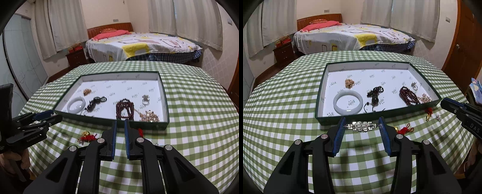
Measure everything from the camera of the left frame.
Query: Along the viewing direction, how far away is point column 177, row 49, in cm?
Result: 71.5 centimeters
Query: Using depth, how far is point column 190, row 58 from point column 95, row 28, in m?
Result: 2.308 meters
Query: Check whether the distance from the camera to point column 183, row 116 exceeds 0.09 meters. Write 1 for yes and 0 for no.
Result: 1
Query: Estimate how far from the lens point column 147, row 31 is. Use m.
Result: 1.780 meters
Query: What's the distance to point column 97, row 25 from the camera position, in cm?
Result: 182.5 centimeters
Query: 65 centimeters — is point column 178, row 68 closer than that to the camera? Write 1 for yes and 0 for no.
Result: 1
